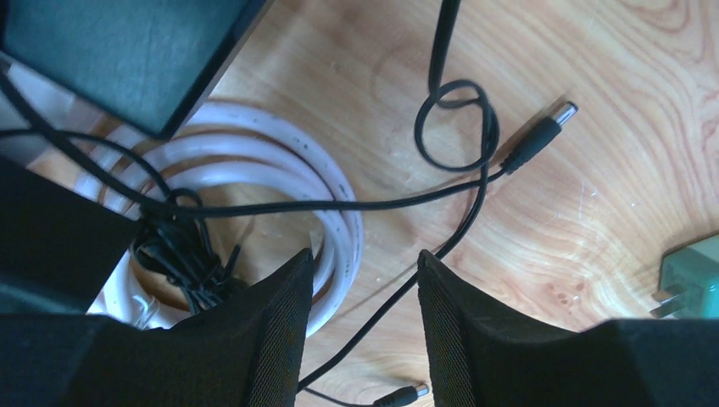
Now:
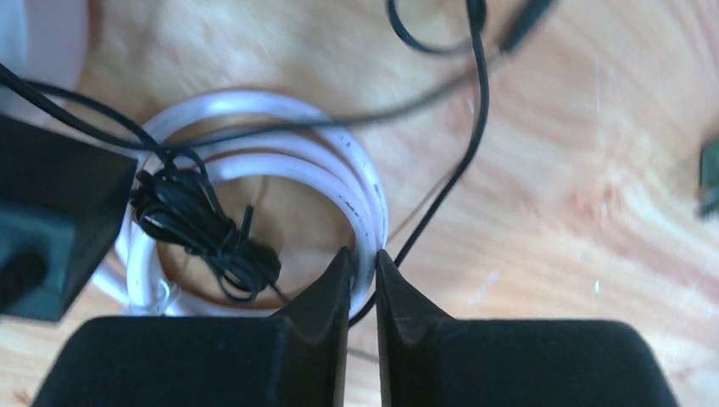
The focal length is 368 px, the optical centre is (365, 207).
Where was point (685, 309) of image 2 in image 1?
hidden
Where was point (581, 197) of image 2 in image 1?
[557, 286]
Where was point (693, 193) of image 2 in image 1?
[653, 292]
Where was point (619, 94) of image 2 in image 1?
[597, 207]
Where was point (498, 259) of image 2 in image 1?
hidden
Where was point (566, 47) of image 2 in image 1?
[557, 167]
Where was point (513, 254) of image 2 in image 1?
hidden
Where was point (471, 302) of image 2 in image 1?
hidden
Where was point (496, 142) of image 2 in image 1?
[488, 236]
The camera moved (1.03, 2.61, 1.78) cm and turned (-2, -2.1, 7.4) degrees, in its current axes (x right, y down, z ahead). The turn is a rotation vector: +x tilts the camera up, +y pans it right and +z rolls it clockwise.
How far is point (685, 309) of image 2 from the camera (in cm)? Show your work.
Match in image 1: hidden, so can't triangulate
Estimated depth ≈ 22.9 cm
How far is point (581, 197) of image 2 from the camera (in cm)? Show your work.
Match in image 1: (557, 286)
Lens distortion: small
With the camera's turn undone = (557, 286) rotated by (2, 2.1, -7.4) degrees = (581, 248)
Disparity in y = 248 - 197 = 51 px
Pixels from centre = 248 - 207 = 41 px
Depth = (focal length · move down - pixels from centre · move ahead) / disparity = (368 · 2.61 - 41 · 1.78) / 51 = (960.48 - 72.98) / 51 = 887.5 / 51 = 17.4 cm
